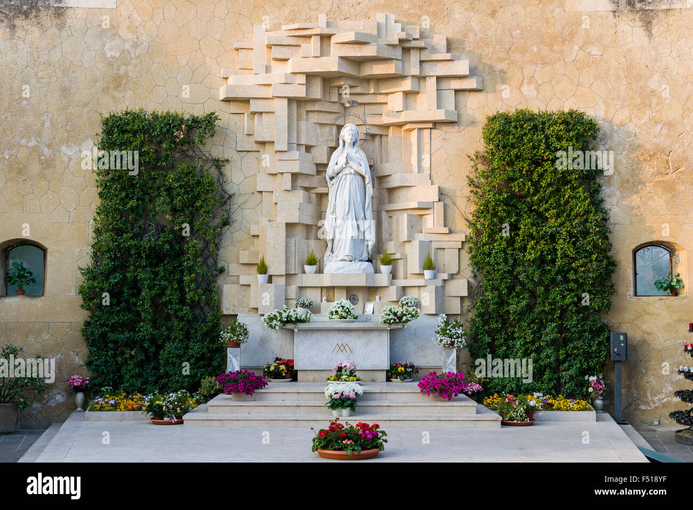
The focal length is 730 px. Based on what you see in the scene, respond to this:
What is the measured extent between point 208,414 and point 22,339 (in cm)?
442

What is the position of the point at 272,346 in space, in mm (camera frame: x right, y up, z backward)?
(-1414, -1746, -14023)

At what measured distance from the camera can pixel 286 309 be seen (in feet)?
44.3

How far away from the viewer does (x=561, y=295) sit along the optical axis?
544 inches

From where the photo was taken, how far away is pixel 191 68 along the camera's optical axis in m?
14.6

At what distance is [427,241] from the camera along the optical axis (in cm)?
1442

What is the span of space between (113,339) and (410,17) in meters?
8.54

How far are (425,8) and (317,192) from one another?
14.0 feet

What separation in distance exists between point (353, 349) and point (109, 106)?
6765 mm

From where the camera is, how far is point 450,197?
1452 centimetres

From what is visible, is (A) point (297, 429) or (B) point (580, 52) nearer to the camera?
(A) point (297, 429)

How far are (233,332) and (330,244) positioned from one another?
2.64 m

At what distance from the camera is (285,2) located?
1470 centimetres

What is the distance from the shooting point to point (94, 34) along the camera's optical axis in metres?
14.4

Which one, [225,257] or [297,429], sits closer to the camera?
[297,429]

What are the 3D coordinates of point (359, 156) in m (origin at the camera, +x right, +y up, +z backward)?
(0.25, 1.92, -14.33)

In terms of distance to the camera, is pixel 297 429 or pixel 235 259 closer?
pixel 297 429

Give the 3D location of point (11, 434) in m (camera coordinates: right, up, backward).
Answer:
(-5.98, -3.20, -13.06)

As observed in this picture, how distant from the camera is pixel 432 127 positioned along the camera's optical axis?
14.6m

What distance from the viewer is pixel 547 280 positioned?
13.9 meters

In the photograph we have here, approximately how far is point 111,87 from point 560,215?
9092 mm
